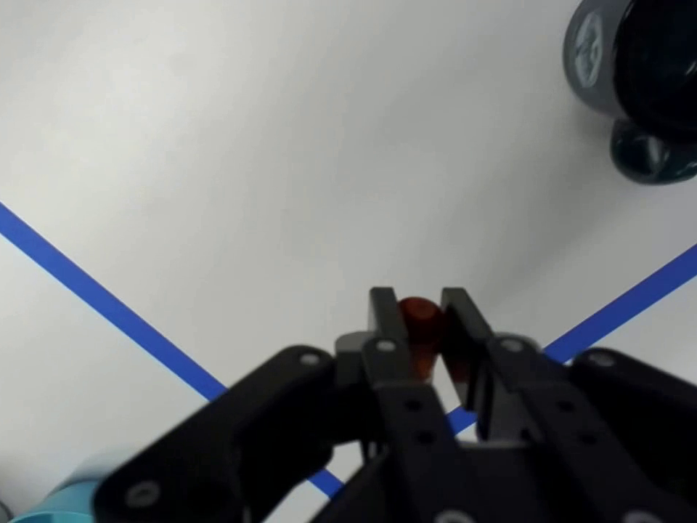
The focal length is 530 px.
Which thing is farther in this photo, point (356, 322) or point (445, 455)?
point (356, 322)

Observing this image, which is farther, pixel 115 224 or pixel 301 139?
pixel 115 224

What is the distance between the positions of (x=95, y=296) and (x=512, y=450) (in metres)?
0.430

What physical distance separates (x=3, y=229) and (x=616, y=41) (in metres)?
0.452

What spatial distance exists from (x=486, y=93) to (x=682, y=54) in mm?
119

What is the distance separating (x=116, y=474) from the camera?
85 millimetres

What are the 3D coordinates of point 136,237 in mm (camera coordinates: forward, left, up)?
(424, 172, 20)

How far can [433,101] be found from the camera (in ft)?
1.246

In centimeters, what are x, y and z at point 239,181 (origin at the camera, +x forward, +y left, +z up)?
(40.5, 8.4, 6.2)

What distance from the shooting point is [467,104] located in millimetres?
381

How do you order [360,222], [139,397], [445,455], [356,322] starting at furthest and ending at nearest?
[139,397], [356,322], [360,222], [445,455]

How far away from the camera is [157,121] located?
0.387 m

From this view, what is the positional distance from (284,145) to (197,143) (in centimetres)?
6.6

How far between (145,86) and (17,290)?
0.219m

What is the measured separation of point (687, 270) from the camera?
432mm

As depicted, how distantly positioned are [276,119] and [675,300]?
0.347 meters

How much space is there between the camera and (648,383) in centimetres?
11.5

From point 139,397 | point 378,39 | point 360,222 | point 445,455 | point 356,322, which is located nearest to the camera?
point 445,455

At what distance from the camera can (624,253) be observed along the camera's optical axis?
427mm

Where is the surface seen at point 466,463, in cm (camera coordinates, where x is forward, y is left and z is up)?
(8.2, -1.8, -3.1)

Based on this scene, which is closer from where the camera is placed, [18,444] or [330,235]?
[330,235]

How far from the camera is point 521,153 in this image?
0.394 meters

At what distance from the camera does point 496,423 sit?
0.389ft
